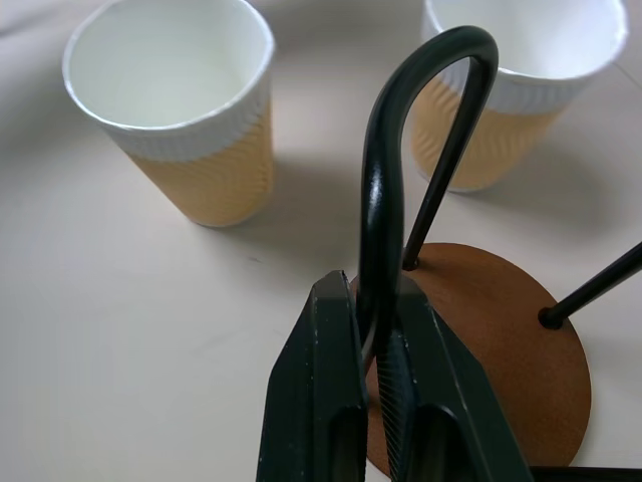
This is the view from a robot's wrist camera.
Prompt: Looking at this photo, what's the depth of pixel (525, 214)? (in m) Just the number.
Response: 0.214

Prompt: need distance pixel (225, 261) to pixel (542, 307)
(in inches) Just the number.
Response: 5.9

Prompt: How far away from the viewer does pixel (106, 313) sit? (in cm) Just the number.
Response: 19.0

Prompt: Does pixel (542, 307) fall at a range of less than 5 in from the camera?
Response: No.

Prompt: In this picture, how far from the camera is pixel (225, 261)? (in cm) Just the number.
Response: 20.3

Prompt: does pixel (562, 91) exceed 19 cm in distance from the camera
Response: No.

